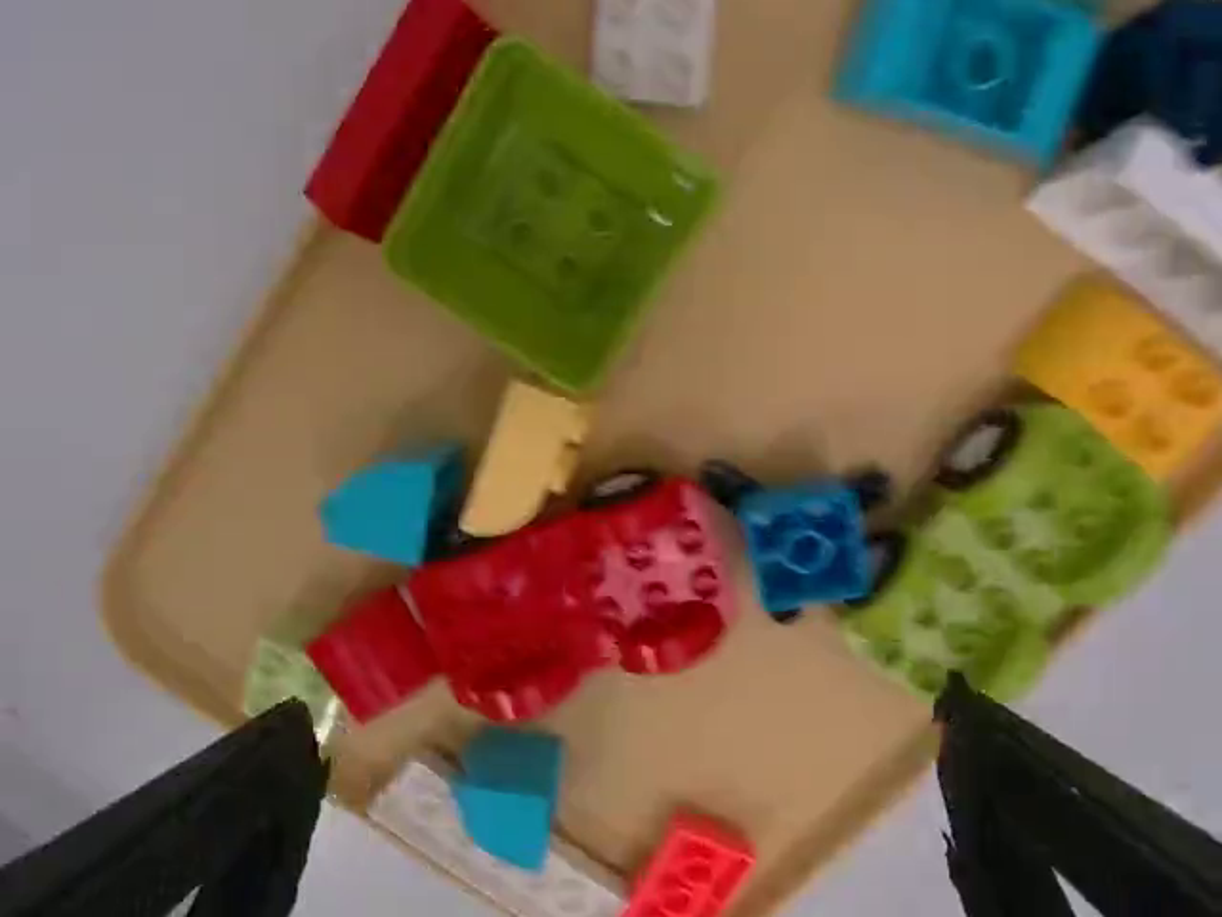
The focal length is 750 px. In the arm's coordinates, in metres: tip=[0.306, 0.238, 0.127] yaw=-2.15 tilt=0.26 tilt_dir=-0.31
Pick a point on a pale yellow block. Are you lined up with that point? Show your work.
Pale yellow block: at (516, 461)
Where the gripper would land: (661, 491)
Offset right in the picture ≈ -0.042 m
Offset up in the picture ≈ 0.011 m
Picture right, in the arm's axes = (cos(yaw), sin(yaw)) = (cos(-2.15), sin(-2.15)) = (-0.547, -0.837)
Picture up, in the arm's axes = (-sin(yaw), cos(yaw)) = (0.837, -0.547)
Move = offset right * picture right + offset up * picture up = -0.042 * (-0.547, -0.837) + 0.011 * (0.837, -0.547) = (0.032, 0.029) m
Goal = tip + move = (0.306, 0.238) + (0.032, 0.029) = (0.338, 0.267) m
Length of the move = sqrt(0.032^2 + 0.029^2) = 0.043 m
Lined up (within 0.02 m)? 0.043 >= 0.02, so no
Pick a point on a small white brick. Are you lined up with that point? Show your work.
Small white brick: at (655, 46)
Where the gripper would land: (661, 491)
Offset right in the picture ≈ -0.002 m
Offset up in the picture ≈ 0.125 m
Picture right, in the arm's axes = (cos(yaw), sin(yaw)) = (cos(-2.15), sin(-2.15)) = (-0.547, -0.837)
Picture up, in the arm's axes = (-sin(yaw), cos(yaw)) = (0.837, -0.547)
Move = offset right * picture right + offset up * picture up = -0.002 * (-0.547, -0.837) + 0.125 * (0.837, -0.547) = (0.106, -0.067) m
Goal = tip + move = (0.306, 0.238) + (0.106, -0.067) = (0.412, 0.171) m
Length of the move = sqrt(0.106^2 + (-0.067)^2) = 0.125 m
Lined up (within 0.02 m)? 0.125 >= 0.02, so no
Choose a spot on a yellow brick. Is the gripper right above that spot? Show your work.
Yellow brick: at (1125, 375)
Where the gripper would land: (661, 491)
Offset right in the picture ≈ 0.131 m
Offset up in the picture ≈ 0.035 m
Picture right, in the arm's axes = (cos(yaw), sin(yaw)) = (cos(-2.15), sin(-2.15)) = (-0.547, -0.837)
Picture up, in the arm's axes = (-sin(yaw), cos(yaw)) = (0.837, -0.547)
Move = offset right * picture right + offset up * picture up = 0.131 * (-0.547, -0.837) + 0.035 * (0.837, -0.547) = (-0.042, -0.129) m
Goal = tip + move = (0.306, 0.238) + (-0.042, -0.129) = (0.264, 0.109) m
Length of the move = sqrt((-0.042)^2 + (-0.129)^2) = 0.136 m
Lined up (within 0.02 m)? 0.136 >= 0.02, so no
